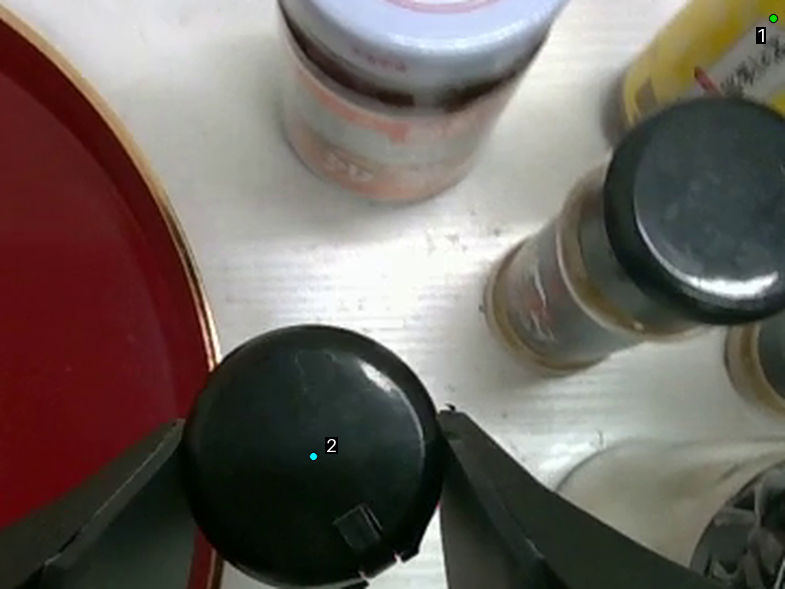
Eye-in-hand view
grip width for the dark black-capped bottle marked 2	4.1 cm
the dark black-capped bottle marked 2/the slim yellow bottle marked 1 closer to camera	The dark black-capped bottle
